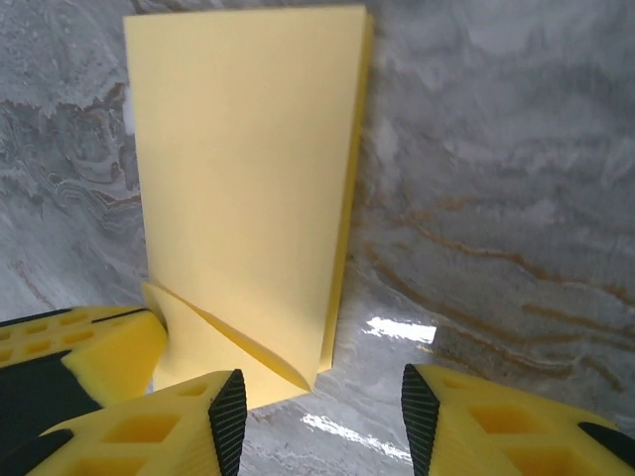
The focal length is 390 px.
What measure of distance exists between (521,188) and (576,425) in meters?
0.04

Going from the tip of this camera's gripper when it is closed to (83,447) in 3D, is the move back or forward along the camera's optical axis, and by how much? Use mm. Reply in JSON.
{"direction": "back", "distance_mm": 34}

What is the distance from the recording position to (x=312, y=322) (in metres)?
0.12

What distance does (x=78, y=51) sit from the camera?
15.9 centimetres

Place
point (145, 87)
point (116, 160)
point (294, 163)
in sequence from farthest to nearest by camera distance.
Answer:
point (116, 160) → point (145, 87) → point (294, 163)

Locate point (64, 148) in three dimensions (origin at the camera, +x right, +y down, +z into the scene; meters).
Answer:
(-0.126, -0.045, 0.190)

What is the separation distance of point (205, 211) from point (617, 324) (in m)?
0.11

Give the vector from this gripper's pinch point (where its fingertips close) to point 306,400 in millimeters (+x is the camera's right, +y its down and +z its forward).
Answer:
(-5, 20, 39)

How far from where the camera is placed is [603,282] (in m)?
0.07

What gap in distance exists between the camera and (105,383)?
0.429ft

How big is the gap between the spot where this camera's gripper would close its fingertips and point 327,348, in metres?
0.02

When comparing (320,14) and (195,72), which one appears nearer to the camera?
(320,14)

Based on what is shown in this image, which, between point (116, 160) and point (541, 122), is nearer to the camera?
point (541, 122)

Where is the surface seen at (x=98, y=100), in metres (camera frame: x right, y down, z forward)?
(-0.092, -0.057, 0.160)

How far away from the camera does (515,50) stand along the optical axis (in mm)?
71

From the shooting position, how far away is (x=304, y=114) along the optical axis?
0.324 ft

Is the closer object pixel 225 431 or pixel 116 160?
pixel 225 431

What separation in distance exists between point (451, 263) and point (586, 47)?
0.156 feet

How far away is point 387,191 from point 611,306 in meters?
0.05

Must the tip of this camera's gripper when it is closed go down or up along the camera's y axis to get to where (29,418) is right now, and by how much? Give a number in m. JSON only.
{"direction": "down", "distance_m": 0.021}

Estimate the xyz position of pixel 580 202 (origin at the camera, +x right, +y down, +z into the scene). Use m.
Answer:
(0.049, -0.007, 0.071)

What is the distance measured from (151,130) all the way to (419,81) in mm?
99

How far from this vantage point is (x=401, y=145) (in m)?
0.09

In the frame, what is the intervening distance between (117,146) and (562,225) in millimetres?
161

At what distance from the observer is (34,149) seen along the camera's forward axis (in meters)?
0.21

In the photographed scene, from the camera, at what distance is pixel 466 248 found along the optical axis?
0.09 meters

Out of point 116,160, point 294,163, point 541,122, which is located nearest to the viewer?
point 541,122
